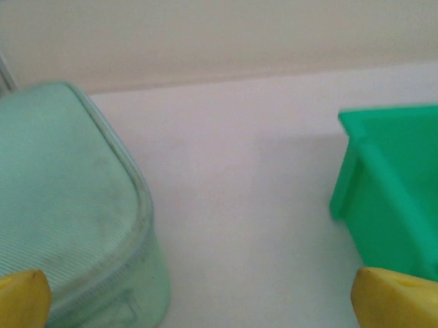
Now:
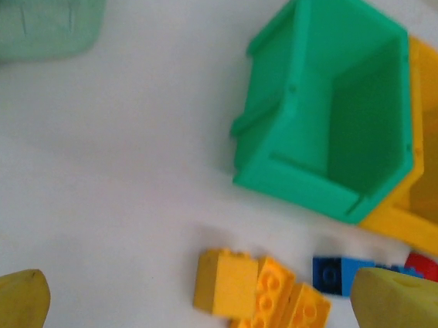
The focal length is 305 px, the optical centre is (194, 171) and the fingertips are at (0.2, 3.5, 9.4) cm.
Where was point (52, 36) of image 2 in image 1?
out of view
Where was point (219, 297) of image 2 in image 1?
out of view
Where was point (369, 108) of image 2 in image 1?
out of view
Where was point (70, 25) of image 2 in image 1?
[135, 313]
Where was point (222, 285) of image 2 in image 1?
out of view
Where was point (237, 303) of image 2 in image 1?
out of view
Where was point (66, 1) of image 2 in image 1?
[118, 298]
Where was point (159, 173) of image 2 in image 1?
out of view
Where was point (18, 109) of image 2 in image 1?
out of view
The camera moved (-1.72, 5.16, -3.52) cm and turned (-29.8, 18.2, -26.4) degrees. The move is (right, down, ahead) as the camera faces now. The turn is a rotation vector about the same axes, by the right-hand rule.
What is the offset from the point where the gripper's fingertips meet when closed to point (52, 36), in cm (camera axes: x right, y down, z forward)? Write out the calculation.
In image 1: out of view, so can't triangulate
Depth ≈ 19.3 cm
Right of the camera ≈ -9.1 cm
Down from the camera ≈ -8.7 cm
From the fingertips = (right, down, depth) - fingertips = (-9.1, -8.7, 19.3) - (0.2, 3.5, 9.4) = (-9.3, -12.2, 9.9) cm
Between the fingers? no
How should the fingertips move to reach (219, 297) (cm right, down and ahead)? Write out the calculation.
In image 1: out of view, so can't triangulate
Depth ≈ 19.4 cm
Right of the camera = (x - centre x) · depth / focal length = (219 - 194) · 19.4 / 305 = 1.6 cm
Down from the camera = (y - centre y) · depth / focal length = (297 - 171) · 19.4 / 305 = 8.0 cm
From the fingertips = (right, down, depth) - fingertips = (1.6, 8.0, 19.4) - (0.2, 3.5, 9.4) = (1.4, 4.5, 10.0) cm
Between the fingers? no
